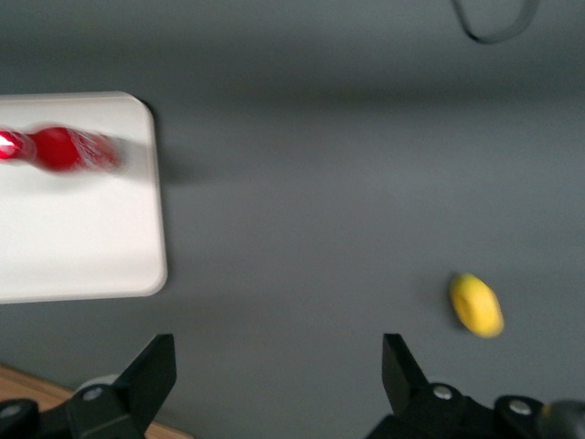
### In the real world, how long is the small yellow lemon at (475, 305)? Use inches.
Approx. 3.5 in

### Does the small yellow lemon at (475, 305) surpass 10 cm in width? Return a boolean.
False

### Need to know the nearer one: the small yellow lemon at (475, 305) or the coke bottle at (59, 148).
The coke bottle

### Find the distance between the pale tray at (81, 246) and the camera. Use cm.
Approx. 46.4 cm

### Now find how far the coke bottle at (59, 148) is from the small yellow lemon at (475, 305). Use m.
Approx. 0.510 m

